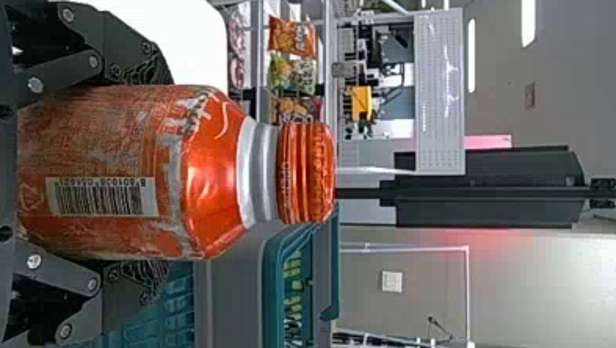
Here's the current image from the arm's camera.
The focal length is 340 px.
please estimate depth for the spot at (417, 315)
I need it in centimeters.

It's about 213.8cm away.

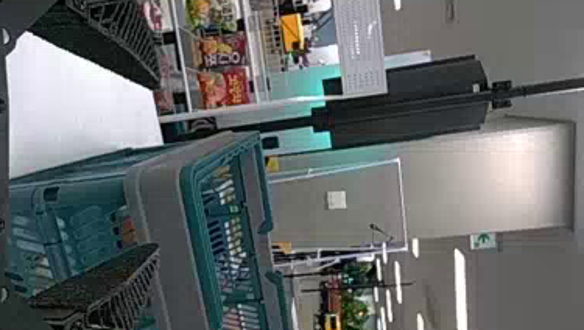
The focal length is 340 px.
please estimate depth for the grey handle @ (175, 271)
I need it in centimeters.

It's about 29.2cm away.

